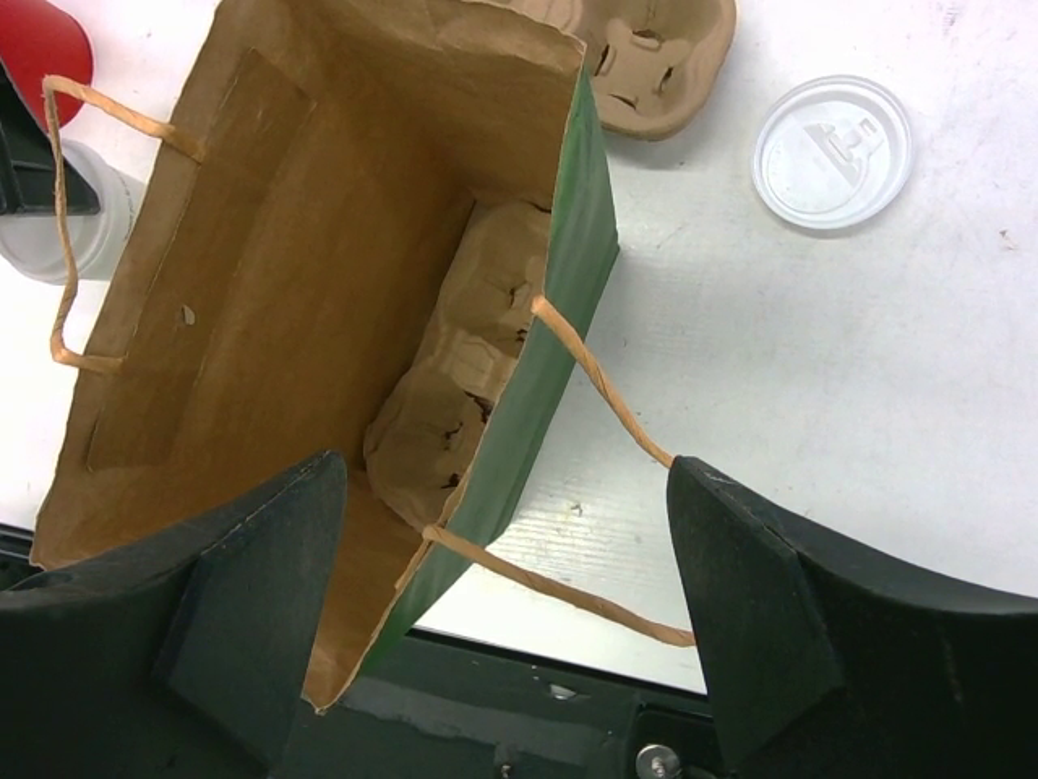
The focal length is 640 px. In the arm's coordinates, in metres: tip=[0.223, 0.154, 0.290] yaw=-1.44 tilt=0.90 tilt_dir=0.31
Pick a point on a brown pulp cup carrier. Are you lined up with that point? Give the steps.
Brown pulp cup carrier: at (454, 382)
Going straight down, the gripper lands at: (599, 420)
Gap right in the picture ≈ -0.092 m
Gap up in the picture ≈ 0.025 m
Picture right, in the arm's axes = (cos(yaw), sin(yaw)) = (cos(-1.44), sin(-1.44)) = (0.130, -0.991)
Picture up, in the arm's axes = (-sin(yaw), cos(yaw)) = (0.991, 0.130)
Move = gap right × picture right + gap up × picture up = -0.092 × (0.130, -0.991) + 0.025 × (0.991, 0.130) = (0.013, 0.094) m
Goal = tip + move = (0.223, 0.154) + (0.013, 0.094) = (0.236, 0.248) m
Length of the move = √(0.013² + 0.094²) = 0.095 m
Lined up (within 0.02 m)? 0.095 ≥ 0.02, so no
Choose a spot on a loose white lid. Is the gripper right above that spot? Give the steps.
Loose white lid: at (832, 150)
Going straight down, the gripper lands at: (599, 420)
Gap right in the picture ≈ 0.147 m
Gap up in the picture ≈ 0.173 m
Picture right, in the arm's axes = (cos(yaw), sin(yaw)) = (cos(-1.44), sin(-1.44)) = (0.130, -0.991)
Picture up, in the arm's axes = (-sin(yaw), cos(yaw)) = (0.991, 0.130)
Move = gap right × picture right + gap up × picture up = 0.147 × (0.130, -0.991) + 0.173 × (0.991, 0.130) = (0.191, -0.123) m
Goal = tip + move = (0.223, 0.154) + (0.191, -0.123) = (0.414, 0.031) m
Length of the move = √(0.191² + (-0.123)²) = 0.227 m
Lined up (within 0.02 m)? 0.227 ≥ 0.02, so no
